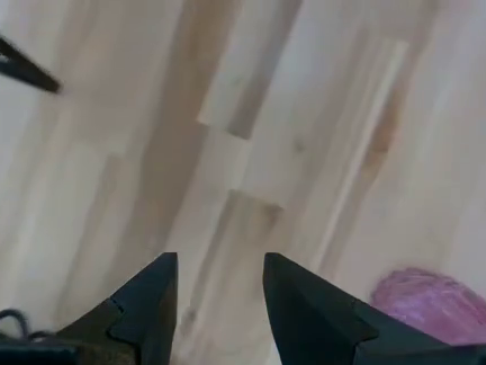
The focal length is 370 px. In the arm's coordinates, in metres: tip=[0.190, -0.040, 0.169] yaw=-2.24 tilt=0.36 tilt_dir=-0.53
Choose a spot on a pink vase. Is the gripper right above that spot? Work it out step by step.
Pink vase: at (442, 310)
Going straight down, the gripper lands at: (218, 231)
Error right in the image ≈ 0.176 m
Error up in the image ≈ -0.063 m
Image right, in the arm's axes = (cos(yaw), sin(yaw)) = (cos(-2.24), sin(-2.24)) = (-0.620, -0.784)
Image up, in the arm's axes = (-sin(yaw), cos(yaw)) = (0.784, -0.620)
Move = error right · image right + error up · image up = 0.176 · (-0.620, -0.784) + (-0.063) · (0.784, -0.620) = (-0.159, -0.099) m
Goal = tip + move = (0.190, -0.040) + (-0.159, -0.099) = (0.031, -0.139) m
Length of the move = √((-0.159)² + (-0.099)²) = 0.187 m
Lined up (within 0.02 m)? 0.187 ≥ 0.02, so no
